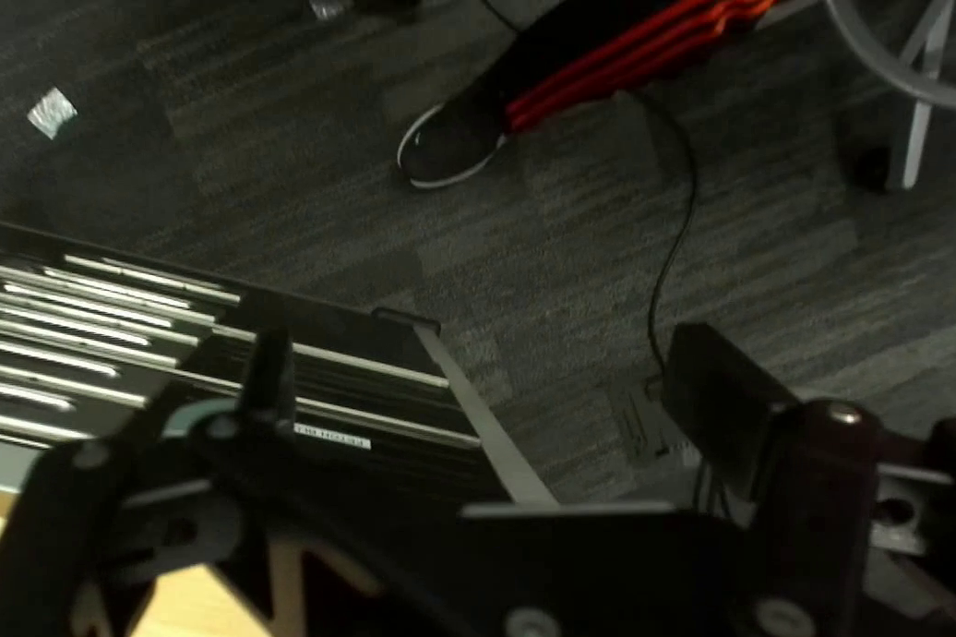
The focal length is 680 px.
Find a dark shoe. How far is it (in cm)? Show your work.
Position in the image: (453, 139)
Opposite edges: (434, 106), (470, 176)
Apparent span = √((470 - 434)² + (176 - 106)²) = 79 px
Actual span ≈ 12.9 cm
Distance = focal length · actual span / apparent span = 680 · 12.9 / 79 = 111.0 cm
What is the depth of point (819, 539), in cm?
7.9
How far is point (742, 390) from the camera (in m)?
0.13
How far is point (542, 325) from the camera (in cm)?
123.1
